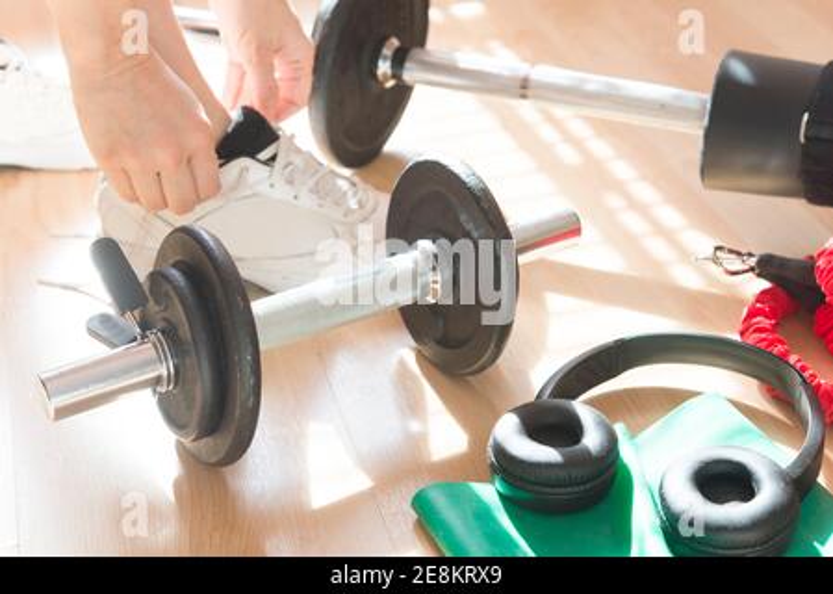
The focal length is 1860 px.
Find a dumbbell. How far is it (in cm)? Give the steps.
Position in the image: (229, 331)
Endpoints: (43, 387), (577, 223)
Size in the image = sqrt((577 - 43)^2 + (387 - 223)^2) = 559 px
Actual size: about 34.4 cm
Distance from the camera = focal length * actual size / size in the image = 1860 * 34.4 / 559 = 114.5 cm
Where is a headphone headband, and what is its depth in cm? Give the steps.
Position in the image: (707, 357)
Endpoints: (577, 357), (822, 416)
Size in the image = sqrt((822 - 577)^2 + (416 - 357)^2) = 252 px
Actual size: about 16.5 cm
Distance from the camera = focal length * actual size / size in the image = 1860 * 16.5 / 252 = 121.8 cm
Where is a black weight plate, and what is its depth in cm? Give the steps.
Position in the image: (225, 336)
Endpoints: (201, 229), (242, 455)
Size in the image = sqrt((242 - 201)^2 + (455 - 229)^2) = 230 px
Actual size: about 13.4 cm
Distance from the camera = focal length * actual size / size in the image = 1860 * 13.4 / 230 = 108.4 cm
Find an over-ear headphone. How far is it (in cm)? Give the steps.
Position in the image: (692, 483)
Endpoints: (496, 427), (819, 472)
Size in the image = sqrt((819 - 496)^2 + (472 - 427)^2) = 326 px
Actual size: about 19.3 cm
Distance from the camera = focal length * actual size / size in the image = 1860 * 19.3 / 326 = 110.1 cm
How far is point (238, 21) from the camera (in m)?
1.33
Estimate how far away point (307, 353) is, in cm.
129.8
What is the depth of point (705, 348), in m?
1.23
